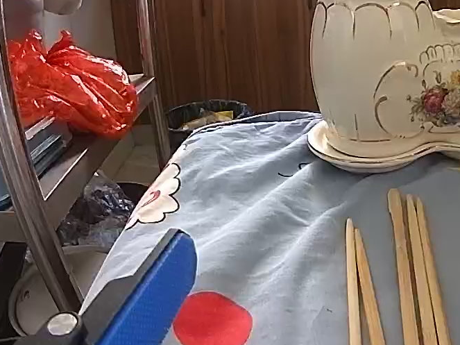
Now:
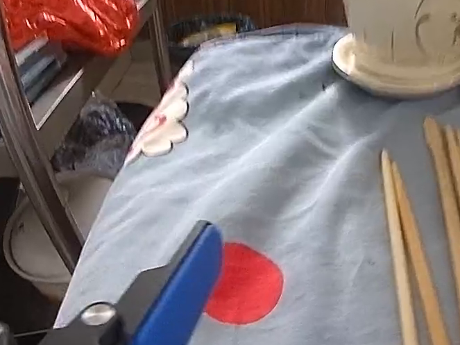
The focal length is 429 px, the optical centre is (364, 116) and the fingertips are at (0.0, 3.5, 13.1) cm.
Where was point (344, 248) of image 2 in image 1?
[306, 298]
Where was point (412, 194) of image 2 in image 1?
[370, 255]
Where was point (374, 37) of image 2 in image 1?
[340, 120]
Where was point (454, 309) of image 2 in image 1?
out of view
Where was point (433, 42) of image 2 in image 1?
[392, 122]
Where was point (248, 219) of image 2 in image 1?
[225, 275]
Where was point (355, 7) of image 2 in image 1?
[322, 93]
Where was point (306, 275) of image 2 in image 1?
[271, 319]
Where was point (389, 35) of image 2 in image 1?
[353, 117]
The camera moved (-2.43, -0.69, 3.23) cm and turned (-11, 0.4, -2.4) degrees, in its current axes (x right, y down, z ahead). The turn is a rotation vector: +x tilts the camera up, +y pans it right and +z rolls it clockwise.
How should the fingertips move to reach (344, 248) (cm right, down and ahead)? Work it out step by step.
Match in image 1: (306, 298)
Lens distortion: too large to triangulate
Depth by eye ≈ 17.7 cm
Right of the camera ≈ -0.8 cm
Down from the camera ≈ 5.6 cm
Offset = (right, down, depth) − fingertips = (-0.8, 5.6, 17.7) − (0.0, 3.5, 13.1) = (-0.8, 2.1, 4.6) cm
Would the fingertips close on that exact spot? no
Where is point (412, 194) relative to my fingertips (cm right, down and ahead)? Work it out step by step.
Match in image 1: (370, 255)
Lens distortion: small
With the camera's turn undone = (370, 255) rotated by (11, -0.4, 2.4) degrees = (363, 168)
Disparity in x = 363 − 412 = -49 px
Pixels from centre = 363 − 364 = -1 px
Depth = (focal length × move right − pixels from centre × move ahead) ÷ disparity = (429 × (-2.43) − (-1) × 3.23) ÷ (-49) = (-1042.47 − (-3.23)) ÷ (-49) = -1039.24 ÷ (-49) = 21.2 cm
Right of the camera = (x − centre x) × depth ÷ focal length = (412 − 364) × 21.2 ÷ 429 = 2.4 cm
Down from the camera = (y − centre y) × depth ÷ focal length = (194 − 116) × 21.2 ÷ 429 = 3.9 cm
Offset = (right, down, depth) − fingertips = (2.4, 3.9, 21.2) − (0.0, 3.5, 13.1) = (2.4, 0.4, 8.1) cm
Would the fingertips close on that exact spot? no
